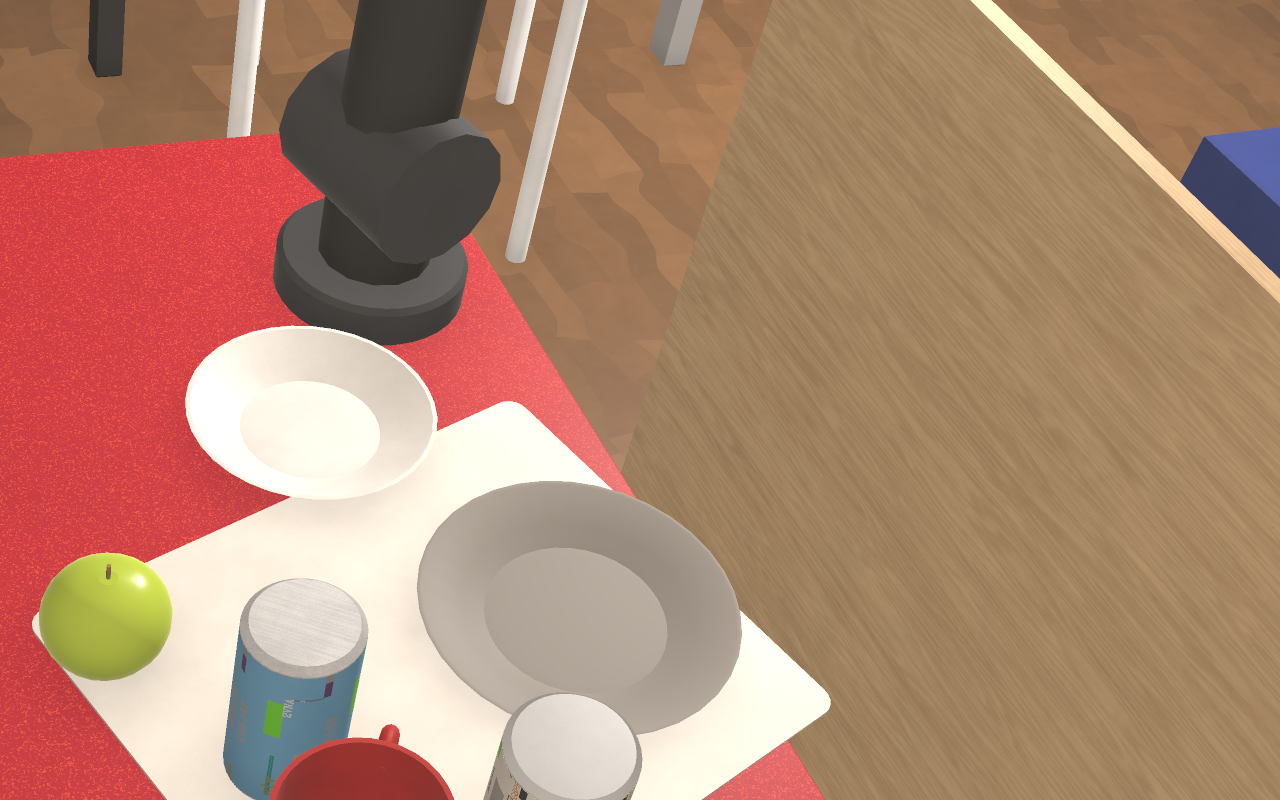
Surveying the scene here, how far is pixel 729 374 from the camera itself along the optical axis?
5.761 feet

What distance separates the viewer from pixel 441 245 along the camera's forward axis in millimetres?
1245

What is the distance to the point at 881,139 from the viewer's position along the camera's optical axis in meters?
1.485

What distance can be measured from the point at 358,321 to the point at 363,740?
1.417ft

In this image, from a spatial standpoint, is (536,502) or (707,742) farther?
(536,502)

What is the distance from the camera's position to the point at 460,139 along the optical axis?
118.3 centimetres

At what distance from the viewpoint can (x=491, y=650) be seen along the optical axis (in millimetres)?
1080

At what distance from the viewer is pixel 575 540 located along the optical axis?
45.83 inches

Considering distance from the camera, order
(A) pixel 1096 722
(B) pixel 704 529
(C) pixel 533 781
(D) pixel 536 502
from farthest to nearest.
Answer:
(B) pixel 704 529, (A) pixel 1096 722, (D) pixel 536 502, (C) pixel 533 781

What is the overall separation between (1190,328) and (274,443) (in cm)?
62.7

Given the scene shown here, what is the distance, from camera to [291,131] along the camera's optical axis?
4.005 feet

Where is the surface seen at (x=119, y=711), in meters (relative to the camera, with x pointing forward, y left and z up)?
(0.995, 0.292, -0.175)

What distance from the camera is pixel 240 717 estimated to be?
0.935 m

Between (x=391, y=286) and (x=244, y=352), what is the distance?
0.397 ft

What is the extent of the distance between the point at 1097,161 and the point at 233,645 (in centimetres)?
68.9

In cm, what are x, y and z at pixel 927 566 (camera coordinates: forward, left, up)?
(152.3, -24.7, -14.3)

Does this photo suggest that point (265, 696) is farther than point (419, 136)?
No
